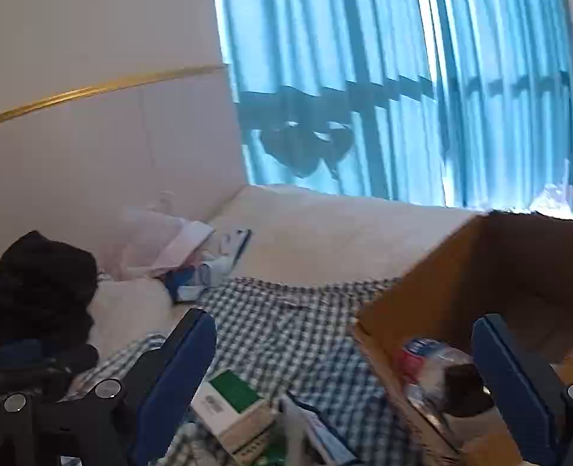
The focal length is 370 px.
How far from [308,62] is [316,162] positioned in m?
0.415

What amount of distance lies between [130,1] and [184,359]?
1.138 metres

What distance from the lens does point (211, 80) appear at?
1093mm

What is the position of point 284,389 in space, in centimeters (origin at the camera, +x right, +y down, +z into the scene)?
(-0.8, 22.7, 50.1)

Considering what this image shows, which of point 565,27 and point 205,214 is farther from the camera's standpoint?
point 565,27

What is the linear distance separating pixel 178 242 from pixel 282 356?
1.427ft

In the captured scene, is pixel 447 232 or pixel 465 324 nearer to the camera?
pixel 465 324

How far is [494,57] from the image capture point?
1813 mm

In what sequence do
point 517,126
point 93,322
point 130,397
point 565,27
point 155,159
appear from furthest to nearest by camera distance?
point 517,126
point 565,27
point 155,159
point 93,322
point 130,397

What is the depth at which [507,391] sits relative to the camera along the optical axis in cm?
7.7

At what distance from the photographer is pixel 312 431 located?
13.70 inches

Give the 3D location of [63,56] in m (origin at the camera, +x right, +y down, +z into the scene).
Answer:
(-0.629, -0.456, 0.777)

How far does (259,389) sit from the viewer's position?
20.13 inches

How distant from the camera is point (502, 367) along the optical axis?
0.267 feet

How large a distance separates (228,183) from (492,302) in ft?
3.067

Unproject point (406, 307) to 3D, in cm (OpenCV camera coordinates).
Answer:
(14.6, 9.3, 43.0)

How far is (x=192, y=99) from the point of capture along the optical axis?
3.486ft

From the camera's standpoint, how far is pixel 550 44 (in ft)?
4.905

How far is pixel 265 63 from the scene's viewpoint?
127.4 cm

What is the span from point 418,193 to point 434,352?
1924 mm

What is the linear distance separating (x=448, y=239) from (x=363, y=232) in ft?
1.154

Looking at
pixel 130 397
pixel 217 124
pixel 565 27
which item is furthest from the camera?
pixel 565 27

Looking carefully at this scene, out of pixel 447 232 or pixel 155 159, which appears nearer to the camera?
pixel 447 232
